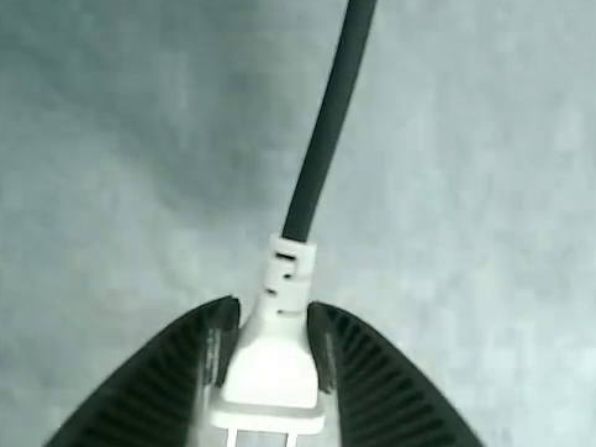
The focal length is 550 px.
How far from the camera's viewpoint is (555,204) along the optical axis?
0.503ft

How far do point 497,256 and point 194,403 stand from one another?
10.0 cm

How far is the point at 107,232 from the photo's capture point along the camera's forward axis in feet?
0.502

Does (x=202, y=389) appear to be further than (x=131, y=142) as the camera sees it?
No

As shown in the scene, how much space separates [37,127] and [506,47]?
0.121m

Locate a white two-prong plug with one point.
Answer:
(269,371)

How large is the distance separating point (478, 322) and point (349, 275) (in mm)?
42

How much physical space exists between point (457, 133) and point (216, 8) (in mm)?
69

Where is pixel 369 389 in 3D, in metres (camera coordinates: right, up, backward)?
(0.013, -0.029, -0.098)

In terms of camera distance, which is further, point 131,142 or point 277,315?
point 131,142

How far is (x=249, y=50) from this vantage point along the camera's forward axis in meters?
0.139

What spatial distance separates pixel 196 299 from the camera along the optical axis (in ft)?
0.525

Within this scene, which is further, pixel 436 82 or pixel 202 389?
pixel 436 82

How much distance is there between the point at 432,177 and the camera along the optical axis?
0.493ft

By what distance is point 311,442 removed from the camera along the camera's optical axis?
17.8 cm

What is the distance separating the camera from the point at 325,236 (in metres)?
0.155

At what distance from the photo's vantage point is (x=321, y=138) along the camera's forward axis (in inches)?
4.28

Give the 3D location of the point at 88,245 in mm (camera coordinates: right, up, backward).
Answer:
(-57, -6, -154)
